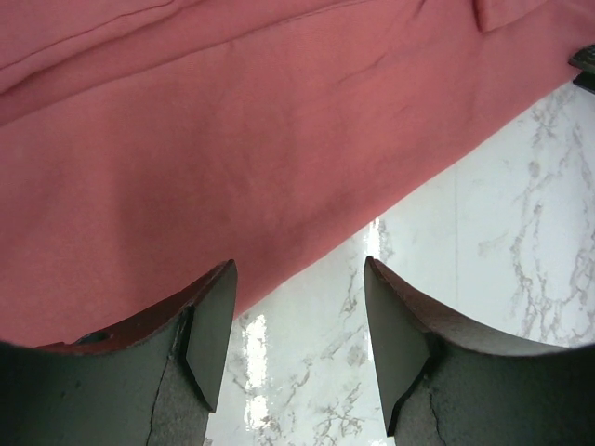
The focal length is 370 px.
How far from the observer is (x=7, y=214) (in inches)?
5.60

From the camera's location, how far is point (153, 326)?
0.267 feet

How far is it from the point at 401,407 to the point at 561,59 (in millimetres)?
308

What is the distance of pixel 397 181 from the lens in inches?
8.61

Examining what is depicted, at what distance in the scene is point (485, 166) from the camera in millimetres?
250

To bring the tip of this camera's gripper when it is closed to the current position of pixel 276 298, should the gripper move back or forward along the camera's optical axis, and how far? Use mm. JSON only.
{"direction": "forward", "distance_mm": 41}

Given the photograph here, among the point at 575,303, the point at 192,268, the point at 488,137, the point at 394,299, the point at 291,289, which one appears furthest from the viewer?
the point at 575,303

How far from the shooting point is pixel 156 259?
0.541ft

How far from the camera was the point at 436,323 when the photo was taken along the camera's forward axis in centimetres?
8.2

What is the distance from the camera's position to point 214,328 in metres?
0.11

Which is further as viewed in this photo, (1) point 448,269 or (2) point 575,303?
(2) point 575,303

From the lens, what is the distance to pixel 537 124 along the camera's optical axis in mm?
272

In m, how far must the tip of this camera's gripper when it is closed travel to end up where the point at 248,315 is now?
0.05

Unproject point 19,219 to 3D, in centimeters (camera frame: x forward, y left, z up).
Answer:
(14.4, 11.3, 0.2)

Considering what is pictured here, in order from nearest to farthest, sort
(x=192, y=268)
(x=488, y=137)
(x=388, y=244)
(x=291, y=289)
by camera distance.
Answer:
(x=192, y=268) < (x=291, y=289) < (x=388, y=244) < (x=488, y=137)

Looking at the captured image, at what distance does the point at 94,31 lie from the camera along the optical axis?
6.07 inches

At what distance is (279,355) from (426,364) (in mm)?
129

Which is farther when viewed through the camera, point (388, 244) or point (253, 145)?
point (388, 244)

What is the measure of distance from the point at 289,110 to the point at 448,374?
6.19 inches

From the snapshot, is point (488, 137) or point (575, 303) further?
point (575, 303)

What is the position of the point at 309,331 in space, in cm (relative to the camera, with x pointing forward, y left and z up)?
(19.8, -0.3, -5.8)

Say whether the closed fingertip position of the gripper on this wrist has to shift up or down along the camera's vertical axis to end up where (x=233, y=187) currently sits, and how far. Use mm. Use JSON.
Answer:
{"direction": "up", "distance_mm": 37}

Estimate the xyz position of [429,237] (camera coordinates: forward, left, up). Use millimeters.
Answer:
(230, -80, -8)

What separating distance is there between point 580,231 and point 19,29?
1.254ft

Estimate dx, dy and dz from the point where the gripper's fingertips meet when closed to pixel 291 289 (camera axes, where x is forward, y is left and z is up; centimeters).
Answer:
(4.4, 0.4, -1.6)

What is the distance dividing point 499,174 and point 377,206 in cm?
10.7
